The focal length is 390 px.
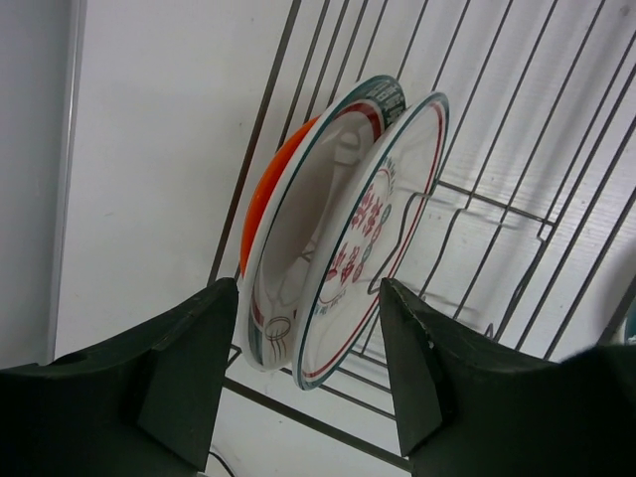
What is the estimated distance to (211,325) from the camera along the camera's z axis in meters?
0.117

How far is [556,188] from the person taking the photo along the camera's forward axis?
31.2cm

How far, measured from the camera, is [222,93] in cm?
35.8

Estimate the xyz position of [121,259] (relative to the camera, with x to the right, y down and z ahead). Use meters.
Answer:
(-0.207, 0.022, 0.408)

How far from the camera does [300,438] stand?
399 millimetres

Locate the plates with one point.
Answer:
(338, 249)

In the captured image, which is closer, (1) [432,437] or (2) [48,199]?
(1) [432,437]

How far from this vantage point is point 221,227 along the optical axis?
0.378 meters

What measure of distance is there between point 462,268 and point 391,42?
0.200 metres

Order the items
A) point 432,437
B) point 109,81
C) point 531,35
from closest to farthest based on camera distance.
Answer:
point 432,437 < point 531,35 < point 109,81

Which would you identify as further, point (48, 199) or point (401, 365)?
point (48, 199)

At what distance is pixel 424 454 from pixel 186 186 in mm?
346

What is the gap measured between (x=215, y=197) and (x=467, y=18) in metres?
0.265

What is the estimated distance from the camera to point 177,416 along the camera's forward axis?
0.090 meters

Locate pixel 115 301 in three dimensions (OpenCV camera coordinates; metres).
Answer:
(-0.219, 0.067, 0.418)

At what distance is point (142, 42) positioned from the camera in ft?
1.202

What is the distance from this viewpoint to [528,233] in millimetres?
321

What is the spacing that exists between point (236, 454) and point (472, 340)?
1.361ft
